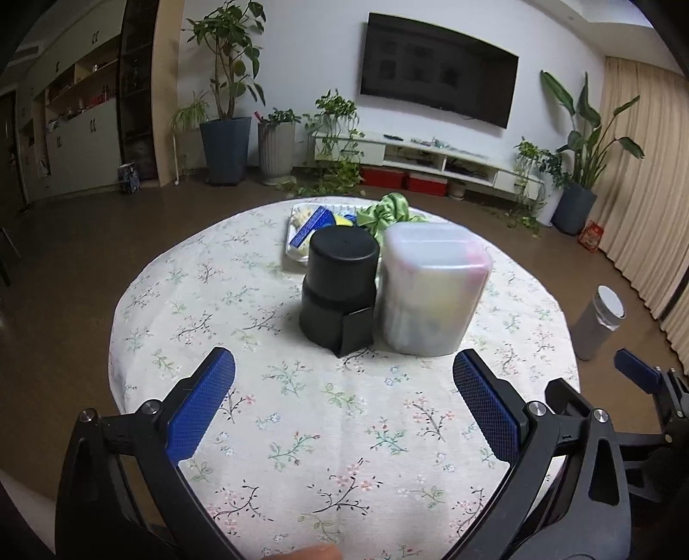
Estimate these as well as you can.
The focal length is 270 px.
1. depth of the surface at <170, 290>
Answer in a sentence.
Its depth is about 323 mm.
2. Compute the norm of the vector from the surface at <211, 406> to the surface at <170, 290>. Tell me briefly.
Somewhere around 311 mm.
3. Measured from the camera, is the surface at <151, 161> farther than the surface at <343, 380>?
yes
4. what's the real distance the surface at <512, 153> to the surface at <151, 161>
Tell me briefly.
Just about 3291 mm.
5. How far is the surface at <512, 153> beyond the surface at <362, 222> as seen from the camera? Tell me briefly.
1473 mm more distance.
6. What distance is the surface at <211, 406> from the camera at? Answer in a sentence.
The depth is 83 mm.
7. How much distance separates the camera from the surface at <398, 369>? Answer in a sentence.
It's 271 mm away.
